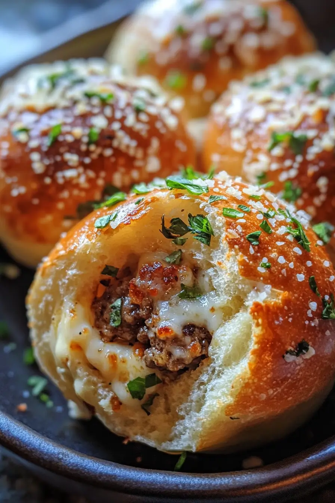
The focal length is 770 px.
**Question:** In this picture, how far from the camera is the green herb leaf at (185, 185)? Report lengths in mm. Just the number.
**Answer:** 158

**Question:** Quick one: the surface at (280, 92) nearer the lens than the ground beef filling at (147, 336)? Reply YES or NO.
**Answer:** NO

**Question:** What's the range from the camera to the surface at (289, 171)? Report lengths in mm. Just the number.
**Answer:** 193

